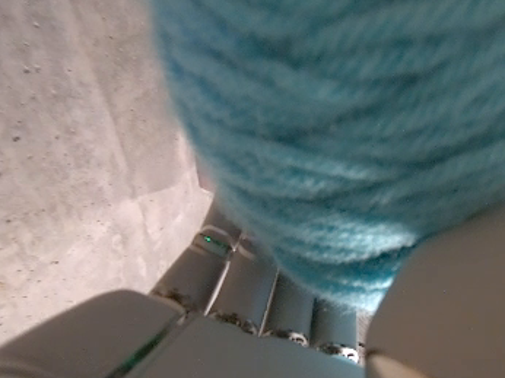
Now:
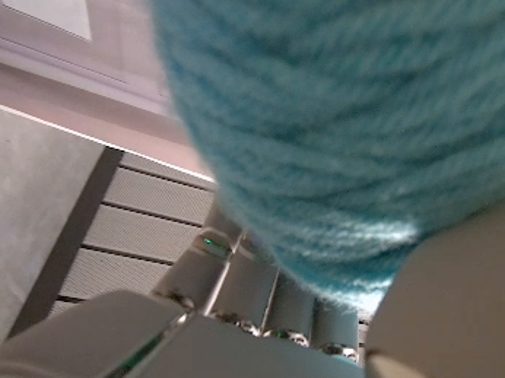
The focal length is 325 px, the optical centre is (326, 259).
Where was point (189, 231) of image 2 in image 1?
hidden
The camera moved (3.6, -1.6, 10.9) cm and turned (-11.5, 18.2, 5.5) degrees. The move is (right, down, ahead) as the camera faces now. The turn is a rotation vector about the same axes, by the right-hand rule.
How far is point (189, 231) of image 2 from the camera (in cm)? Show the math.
Match in image 1: hidden, so can't triangulate
Estimated depth ≈ 142.8 cm
